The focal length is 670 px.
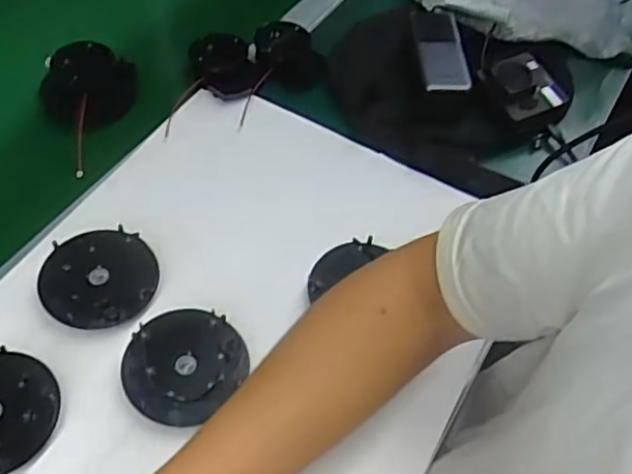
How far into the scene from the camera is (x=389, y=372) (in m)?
0.430

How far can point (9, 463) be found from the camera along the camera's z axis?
18.35 inches

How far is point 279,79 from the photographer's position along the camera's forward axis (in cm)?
71.7

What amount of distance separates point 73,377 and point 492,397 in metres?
0.333

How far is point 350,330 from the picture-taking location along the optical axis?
0.430 metres

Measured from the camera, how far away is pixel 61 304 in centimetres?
53.4

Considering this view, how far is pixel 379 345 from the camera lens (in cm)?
42.8

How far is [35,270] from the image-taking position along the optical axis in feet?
1.807

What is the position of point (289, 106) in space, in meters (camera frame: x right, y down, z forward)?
(-0.028, -0.139, 0.708)

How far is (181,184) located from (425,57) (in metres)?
0.289

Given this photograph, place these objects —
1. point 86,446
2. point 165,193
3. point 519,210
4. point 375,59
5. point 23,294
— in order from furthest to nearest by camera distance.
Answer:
point 375,59, point 165,193, point 23,294, point 86,446, point 519,210

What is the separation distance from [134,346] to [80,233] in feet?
0.413

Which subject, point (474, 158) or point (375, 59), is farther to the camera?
point (375, 59)

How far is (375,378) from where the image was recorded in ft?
1.404

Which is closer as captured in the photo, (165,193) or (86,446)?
(86,446)

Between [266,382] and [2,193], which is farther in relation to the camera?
[2,193]

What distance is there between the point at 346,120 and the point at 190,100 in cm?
16.5

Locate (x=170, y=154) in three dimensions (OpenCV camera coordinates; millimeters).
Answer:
(-146, -83, 671)

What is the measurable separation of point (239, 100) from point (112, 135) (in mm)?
138

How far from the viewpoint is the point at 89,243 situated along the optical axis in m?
0.568

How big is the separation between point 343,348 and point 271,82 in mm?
379

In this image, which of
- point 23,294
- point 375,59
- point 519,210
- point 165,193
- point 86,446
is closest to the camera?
point 519,210

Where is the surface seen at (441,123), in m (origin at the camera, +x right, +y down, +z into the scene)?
(0.132, -0.119, 0.698)
